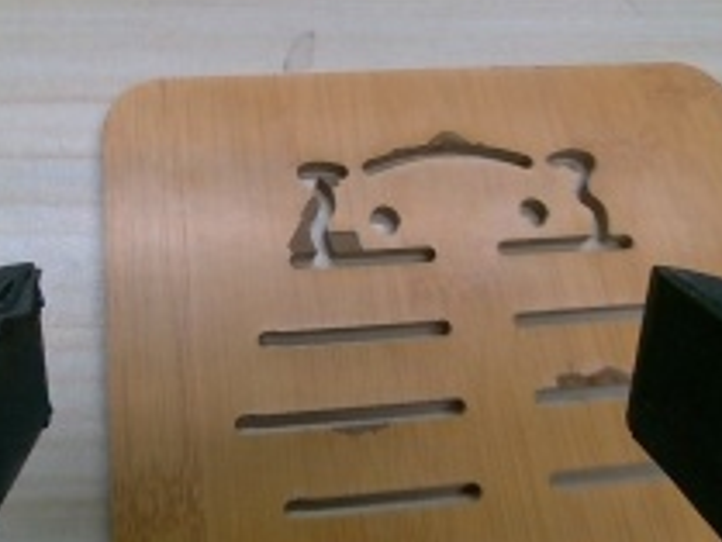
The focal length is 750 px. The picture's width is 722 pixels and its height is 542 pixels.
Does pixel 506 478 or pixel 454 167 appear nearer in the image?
pixel 506 478

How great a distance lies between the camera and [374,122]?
165 mm

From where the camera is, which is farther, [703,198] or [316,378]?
[703,198]

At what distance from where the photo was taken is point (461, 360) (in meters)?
0.15

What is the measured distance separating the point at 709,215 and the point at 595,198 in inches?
1.00

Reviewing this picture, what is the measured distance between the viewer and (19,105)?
150 millimetres

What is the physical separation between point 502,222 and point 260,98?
0.190ft

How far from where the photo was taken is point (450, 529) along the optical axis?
0.14 m

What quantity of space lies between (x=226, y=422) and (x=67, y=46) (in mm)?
90

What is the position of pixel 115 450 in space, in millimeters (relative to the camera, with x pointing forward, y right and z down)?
(129, -43, 32)

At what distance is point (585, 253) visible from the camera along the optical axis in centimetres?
16.3

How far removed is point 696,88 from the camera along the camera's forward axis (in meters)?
0.18

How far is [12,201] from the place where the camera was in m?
0.14

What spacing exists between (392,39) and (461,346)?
2.91 inches

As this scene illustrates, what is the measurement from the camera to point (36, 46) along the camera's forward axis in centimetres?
15.6

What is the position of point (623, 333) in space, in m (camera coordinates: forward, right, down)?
(0.157, 0.052, 0.012)

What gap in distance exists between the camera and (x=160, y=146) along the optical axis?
0.15 m

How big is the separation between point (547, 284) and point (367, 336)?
40 mm

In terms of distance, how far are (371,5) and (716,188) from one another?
0.288ft

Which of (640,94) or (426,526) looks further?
(640,94)

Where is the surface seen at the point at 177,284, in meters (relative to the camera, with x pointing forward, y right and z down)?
(0.143, -0.036, 0.003)
